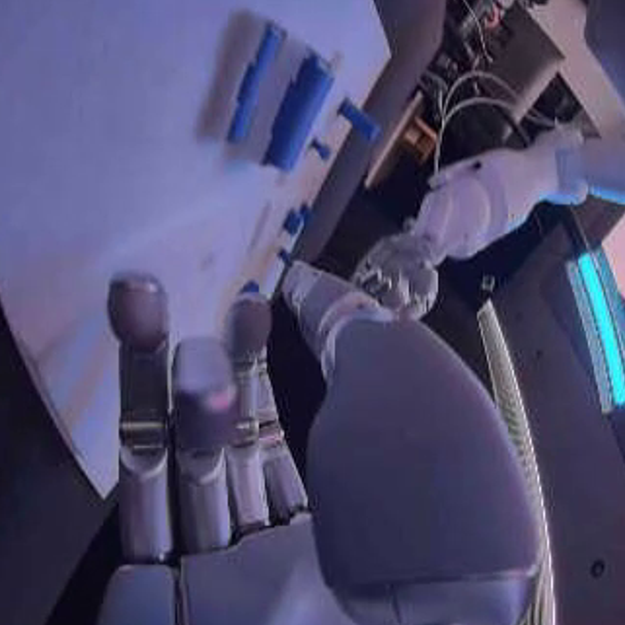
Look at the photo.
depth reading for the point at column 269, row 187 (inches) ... 9.2
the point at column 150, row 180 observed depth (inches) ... 4.2
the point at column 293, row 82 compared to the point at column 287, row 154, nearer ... point at column 293, row 82
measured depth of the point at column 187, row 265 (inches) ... 7.0
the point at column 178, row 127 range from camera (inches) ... 4.2
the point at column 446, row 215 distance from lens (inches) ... 12.8
